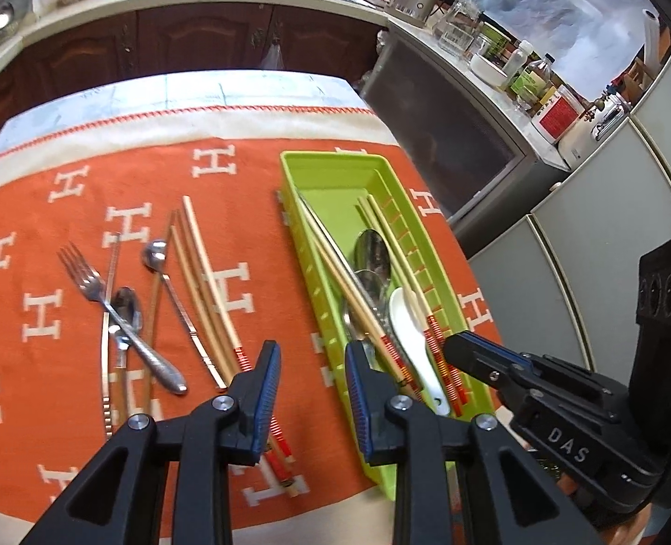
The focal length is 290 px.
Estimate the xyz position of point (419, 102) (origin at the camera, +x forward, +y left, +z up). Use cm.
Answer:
(67.3, -24.1, 46.8)

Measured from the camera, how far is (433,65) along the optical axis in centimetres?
58.0

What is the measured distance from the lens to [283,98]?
37.2cm

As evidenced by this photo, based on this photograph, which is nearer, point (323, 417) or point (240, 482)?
point (240, 482)

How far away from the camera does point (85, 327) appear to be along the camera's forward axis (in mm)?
160

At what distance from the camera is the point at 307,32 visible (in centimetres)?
62.3

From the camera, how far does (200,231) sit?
23.3cm

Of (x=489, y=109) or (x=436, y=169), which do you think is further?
(x=436, y=169)

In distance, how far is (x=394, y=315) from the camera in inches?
9.86

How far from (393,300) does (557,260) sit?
0.453 m

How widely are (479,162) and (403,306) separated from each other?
1.649ft

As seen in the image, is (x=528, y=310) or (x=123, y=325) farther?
(x=528, y=310)

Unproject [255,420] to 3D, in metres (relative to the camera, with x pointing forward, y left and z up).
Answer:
(0.074, 0.023, -0.043)

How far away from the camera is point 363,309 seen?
0.233 m

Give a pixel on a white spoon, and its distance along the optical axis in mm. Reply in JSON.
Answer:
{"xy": [408, 331], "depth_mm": 248}

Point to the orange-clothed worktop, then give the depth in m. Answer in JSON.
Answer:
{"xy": [237, 173], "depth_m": 0.275}

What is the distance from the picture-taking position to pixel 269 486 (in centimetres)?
16.4

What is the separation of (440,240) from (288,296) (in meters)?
0.204

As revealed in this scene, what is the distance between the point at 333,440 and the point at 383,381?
5.42 inches
